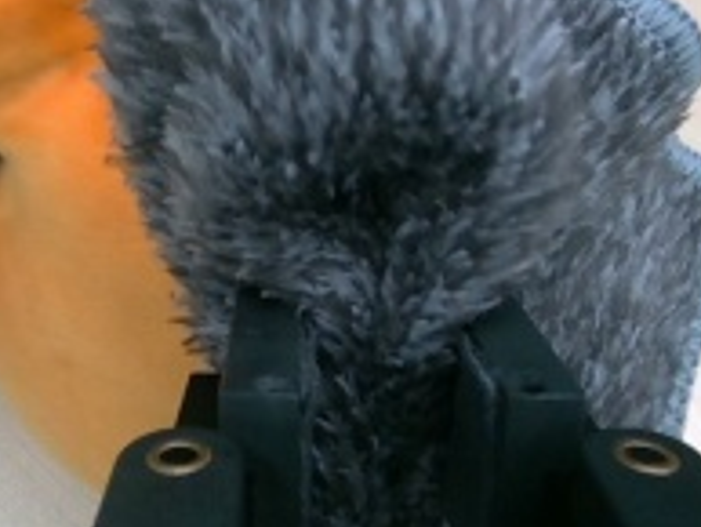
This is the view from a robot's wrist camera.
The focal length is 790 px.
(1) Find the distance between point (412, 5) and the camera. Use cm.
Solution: Around 8.2 cm
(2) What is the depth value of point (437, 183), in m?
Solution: Around 0.088 m
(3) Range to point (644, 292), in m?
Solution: Around 0.117 m
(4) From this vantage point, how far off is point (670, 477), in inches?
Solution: Around 2.7 in
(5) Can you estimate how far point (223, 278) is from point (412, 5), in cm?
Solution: Around 3.7 cm
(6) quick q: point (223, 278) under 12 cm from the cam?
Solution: Yes
